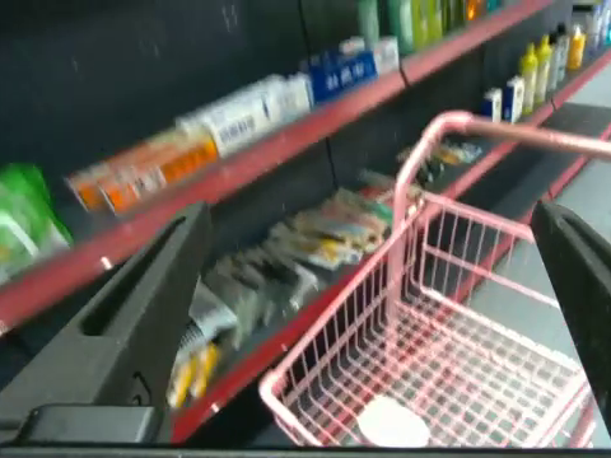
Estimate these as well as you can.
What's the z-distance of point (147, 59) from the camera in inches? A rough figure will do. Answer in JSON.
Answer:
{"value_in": 34}
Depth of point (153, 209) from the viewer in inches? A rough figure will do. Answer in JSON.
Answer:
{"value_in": 26}
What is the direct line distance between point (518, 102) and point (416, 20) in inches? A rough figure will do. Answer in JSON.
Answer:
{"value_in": 23}
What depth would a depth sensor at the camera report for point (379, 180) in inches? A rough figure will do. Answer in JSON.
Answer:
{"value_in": 50}
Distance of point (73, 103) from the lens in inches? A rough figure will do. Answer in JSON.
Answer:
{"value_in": 32}
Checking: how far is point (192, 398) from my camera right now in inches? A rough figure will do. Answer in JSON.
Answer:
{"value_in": 35}
